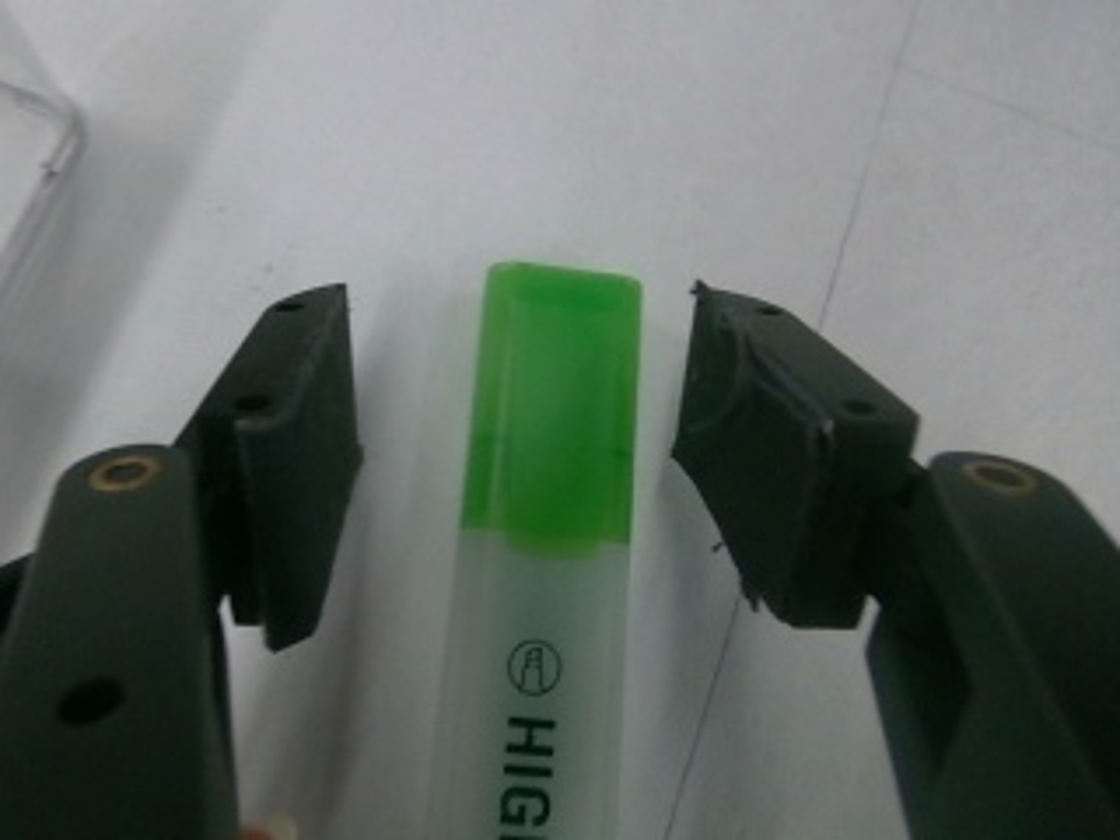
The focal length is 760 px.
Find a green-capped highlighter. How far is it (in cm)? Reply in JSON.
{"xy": [533, 666], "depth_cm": 9.8}
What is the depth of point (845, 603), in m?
0.083
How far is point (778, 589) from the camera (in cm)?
8.5
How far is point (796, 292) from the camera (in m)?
0.127
